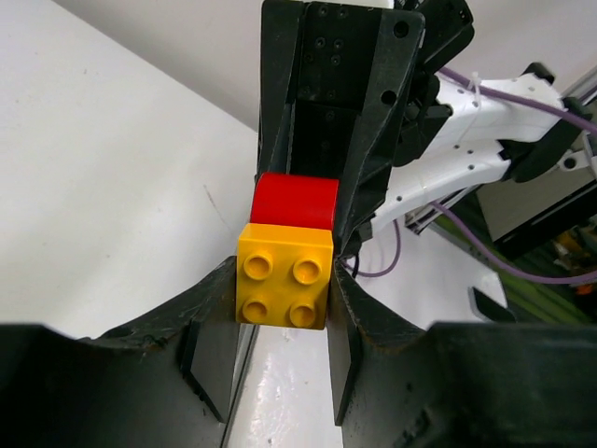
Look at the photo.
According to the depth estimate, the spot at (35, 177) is 43 centimeters from the camera.
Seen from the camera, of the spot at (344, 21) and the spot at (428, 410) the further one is the spot at (344, 21).
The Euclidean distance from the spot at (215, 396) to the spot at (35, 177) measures 44 centimeters.
